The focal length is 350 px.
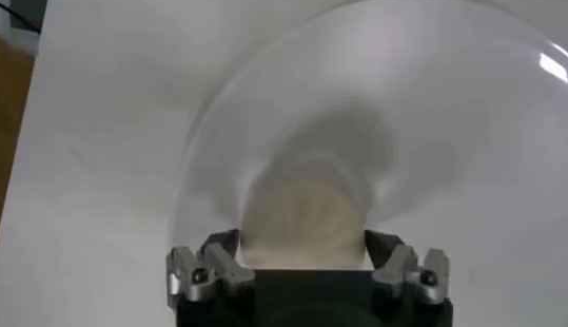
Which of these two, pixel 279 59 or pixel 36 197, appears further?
pixel 36 197

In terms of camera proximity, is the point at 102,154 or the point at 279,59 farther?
the point at 102,154

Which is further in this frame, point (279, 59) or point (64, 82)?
point (64, 82)

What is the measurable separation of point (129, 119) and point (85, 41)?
0.210 ft

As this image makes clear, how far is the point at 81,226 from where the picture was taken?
24.6cm

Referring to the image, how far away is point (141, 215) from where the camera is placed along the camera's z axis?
246 mm

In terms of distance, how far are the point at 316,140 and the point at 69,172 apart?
17.7 cm

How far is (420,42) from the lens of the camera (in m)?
0.225

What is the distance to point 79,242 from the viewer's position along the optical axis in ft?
0.809

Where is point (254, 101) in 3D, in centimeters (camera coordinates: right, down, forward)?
(-1.9, -4.0, 22.3)

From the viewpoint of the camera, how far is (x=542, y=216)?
0.241m

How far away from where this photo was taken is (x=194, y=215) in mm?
228

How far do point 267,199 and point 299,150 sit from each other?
0.042 m

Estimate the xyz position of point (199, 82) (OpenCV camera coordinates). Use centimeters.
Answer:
(-6.0, -5.7, 24.5)

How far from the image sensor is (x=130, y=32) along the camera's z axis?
24.4cm

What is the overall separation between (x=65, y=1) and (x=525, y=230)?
0.366 m

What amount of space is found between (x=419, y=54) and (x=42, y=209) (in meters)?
0.284

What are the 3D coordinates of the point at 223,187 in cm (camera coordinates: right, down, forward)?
(-4.0, 1.6, 23.0)

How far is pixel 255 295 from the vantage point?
0.146m

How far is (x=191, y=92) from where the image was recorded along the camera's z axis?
0.804ft

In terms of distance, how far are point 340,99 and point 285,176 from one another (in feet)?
0.213
